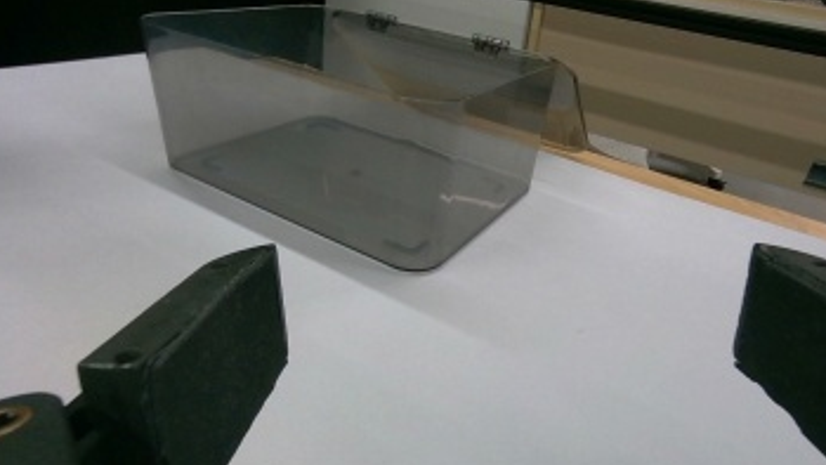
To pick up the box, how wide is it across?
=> 0.257 meters
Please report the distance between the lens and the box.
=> 0.256 meters
